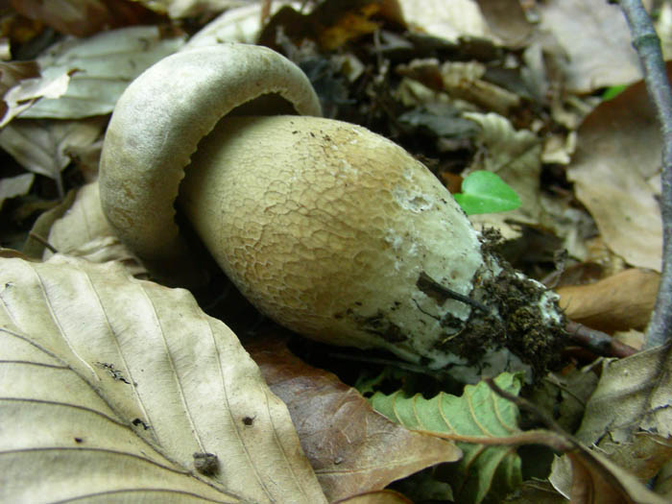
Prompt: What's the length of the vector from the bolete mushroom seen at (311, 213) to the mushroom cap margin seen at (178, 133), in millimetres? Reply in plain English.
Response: That's roughly 31 millimetres.

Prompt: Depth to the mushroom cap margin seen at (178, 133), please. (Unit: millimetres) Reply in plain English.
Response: Looks like 144 millimetres.

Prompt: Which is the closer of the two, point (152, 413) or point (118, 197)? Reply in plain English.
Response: Pretty sure it's point (152, 413).

